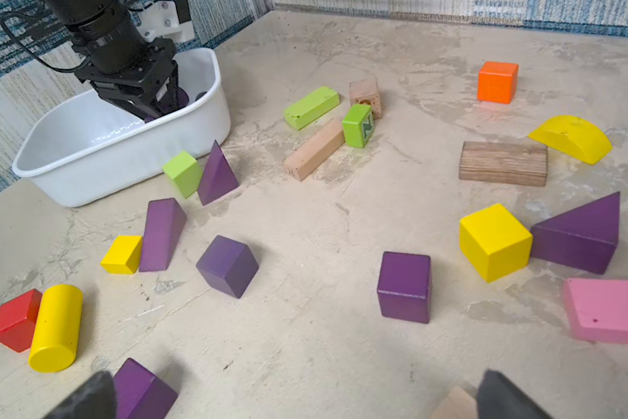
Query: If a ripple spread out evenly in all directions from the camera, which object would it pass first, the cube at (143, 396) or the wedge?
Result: The cube
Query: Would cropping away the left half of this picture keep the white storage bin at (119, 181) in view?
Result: No
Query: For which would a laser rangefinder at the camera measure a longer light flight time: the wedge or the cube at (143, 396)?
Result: The wedge
